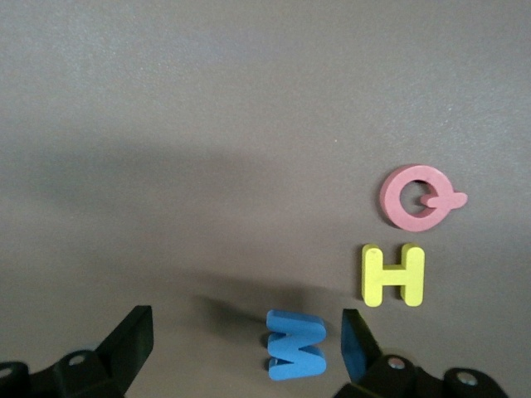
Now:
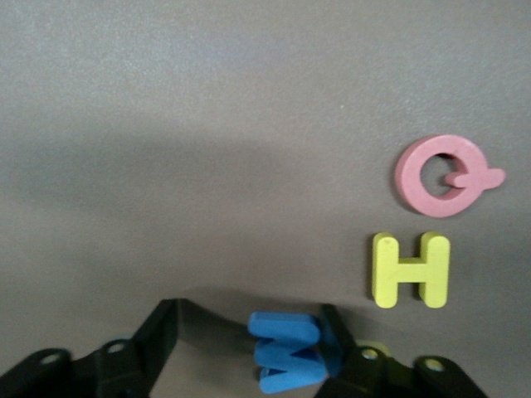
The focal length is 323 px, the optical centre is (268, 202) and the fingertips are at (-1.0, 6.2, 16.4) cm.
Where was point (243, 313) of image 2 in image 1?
[251, 304]
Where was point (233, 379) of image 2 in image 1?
[239, 361]
